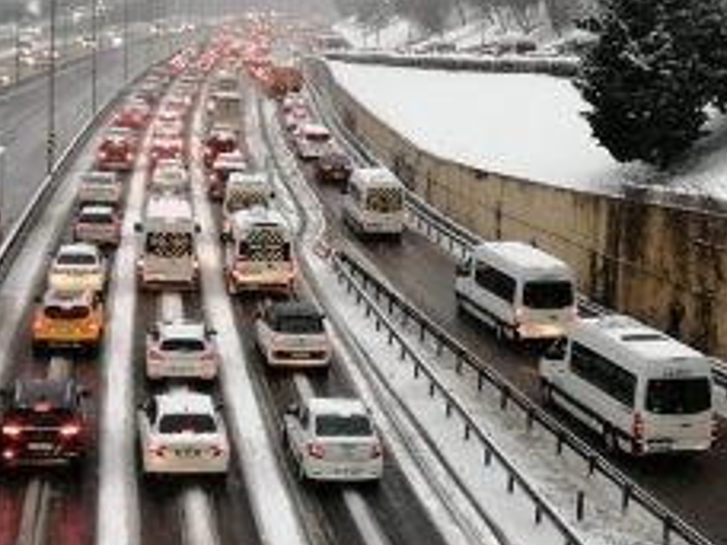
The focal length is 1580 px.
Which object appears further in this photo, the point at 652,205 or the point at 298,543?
the point at 652,205

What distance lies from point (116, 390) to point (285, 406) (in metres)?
3.84

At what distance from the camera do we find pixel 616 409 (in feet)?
100

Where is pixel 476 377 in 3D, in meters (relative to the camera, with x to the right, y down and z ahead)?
(2.61, 2.42, 36.49)

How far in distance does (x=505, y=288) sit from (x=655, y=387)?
11.2 meters

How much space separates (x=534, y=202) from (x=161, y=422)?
24974mm

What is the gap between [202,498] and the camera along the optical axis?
89.4ft

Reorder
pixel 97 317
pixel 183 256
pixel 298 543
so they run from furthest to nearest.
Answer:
1. pixel 183 256
2. pixel 97 317
3. pixel 298 543

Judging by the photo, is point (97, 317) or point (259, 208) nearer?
point (97, 317)

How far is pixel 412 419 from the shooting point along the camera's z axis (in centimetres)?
3278

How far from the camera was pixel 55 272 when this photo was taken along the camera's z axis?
4125 centimetres

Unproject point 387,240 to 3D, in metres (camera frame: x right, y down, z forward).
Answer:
(0.86, -1.14, 56.48)

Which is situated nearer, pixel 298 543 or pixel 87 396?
pixel 298 543

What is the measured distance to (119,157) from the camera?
70961 millimetres

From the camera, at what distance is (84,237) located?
50.3 m

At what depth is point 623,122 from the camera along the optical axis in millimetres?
50392

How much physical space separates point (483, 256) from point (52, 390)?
16414 millimetres

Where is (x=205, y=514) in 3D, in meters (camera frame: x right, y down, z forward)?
(-2.62, 4.02, 26.42)

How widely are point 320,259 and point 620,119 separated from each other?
10.8m

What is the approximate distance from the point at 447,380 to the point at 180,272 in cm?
1164

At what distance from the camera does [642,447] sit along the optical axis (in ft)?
97.5

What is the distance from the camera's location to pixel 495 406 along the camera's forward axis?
34213 mm

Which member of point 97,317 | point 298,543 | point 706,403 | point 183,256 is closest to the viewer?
point 298,543
